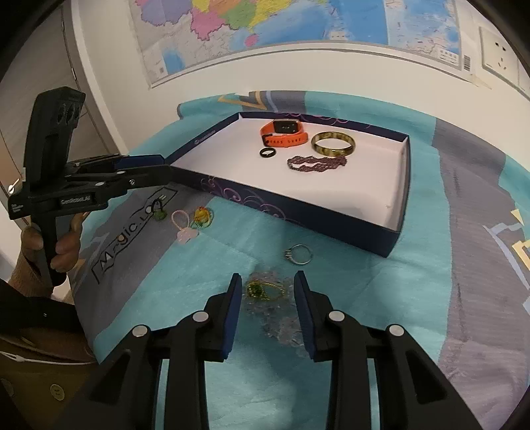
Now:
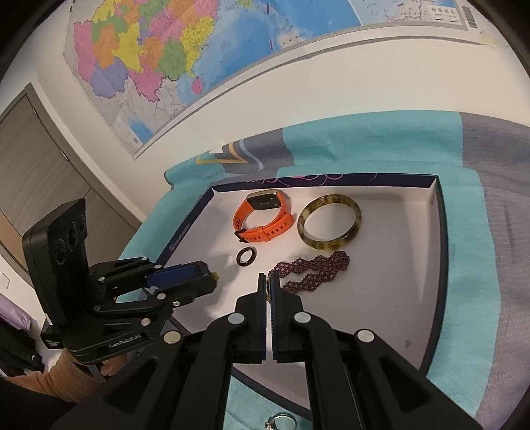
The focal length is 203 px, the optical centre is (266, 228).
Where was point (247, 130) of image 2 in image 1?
[277, 85]
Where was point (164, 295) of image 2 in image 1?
moved
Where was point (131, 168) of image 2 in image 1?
[140, 97]
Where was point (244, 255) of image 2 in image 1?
[266, 152]
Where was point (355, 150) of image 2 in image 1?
[355, 120]
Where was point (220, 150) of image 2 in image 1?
[246, 94]
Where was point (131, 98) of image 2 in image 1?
[179, 31]
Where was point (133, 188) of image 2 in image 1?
[131, 120]
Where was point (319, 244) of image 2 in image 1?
[327, 151]
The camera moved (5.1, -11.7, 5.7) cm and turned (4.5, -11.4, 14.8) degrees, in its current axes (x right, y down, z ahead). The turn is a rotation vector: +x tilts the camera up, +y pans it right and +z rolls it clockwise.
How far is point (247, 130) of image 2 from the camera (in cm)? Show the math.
In image 1: (277, 85)
Lens distortion: too large to triangulate
Estimated depth ~ 32.6 cm
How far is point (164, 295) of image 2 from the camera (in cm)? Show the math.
In image 1: it moved, so can't triangulate
Estimated depth ~ 13.8 cm
